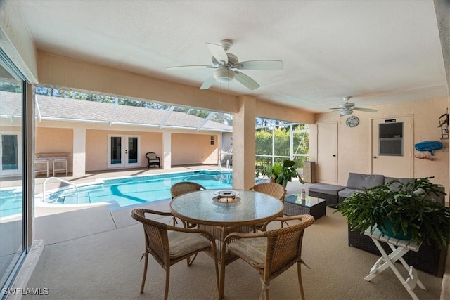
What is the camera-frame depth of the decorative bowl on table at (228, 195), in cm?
243.0
